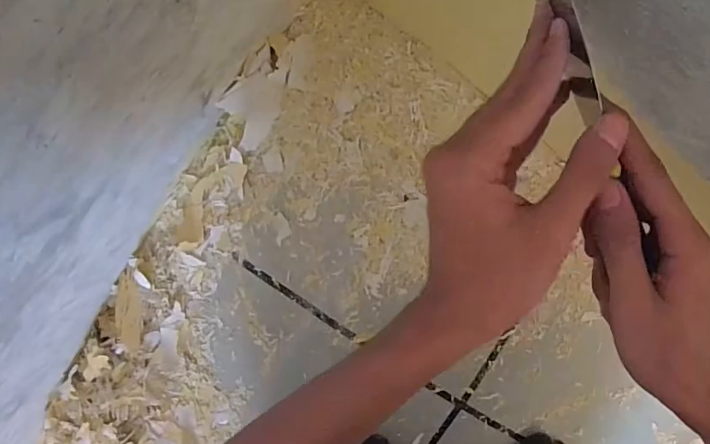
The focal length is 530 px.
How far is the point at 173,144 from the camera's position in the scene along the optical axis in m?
0.415

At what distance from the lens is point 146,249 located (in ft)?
1.637

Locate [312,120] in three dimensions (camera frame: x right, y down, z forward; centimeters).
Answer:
(-4.1, -9.7, 49.8)

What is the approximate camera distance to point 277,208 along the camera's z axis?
1.675 feet

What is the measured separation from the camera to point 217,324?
20.43 inches

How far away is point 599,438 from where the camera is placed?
53.7cm

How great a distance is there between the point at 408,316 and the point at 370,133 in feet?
0.935

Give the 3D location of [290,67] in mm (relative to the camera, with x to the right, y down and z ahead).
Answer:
(-64, -147, 487)

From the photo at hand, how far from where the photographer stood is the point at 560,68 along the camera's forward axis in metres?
0.213

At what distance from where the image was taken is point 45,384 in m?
0.428

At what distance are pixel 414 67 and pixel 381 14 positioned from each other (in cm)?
6.2

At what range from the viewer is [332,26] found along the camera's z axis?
48.7 centimetres

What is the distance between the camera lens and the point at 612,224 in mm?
222

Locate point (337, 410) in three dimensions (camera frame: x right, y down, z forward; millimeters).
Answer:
(-11, 97, 261)
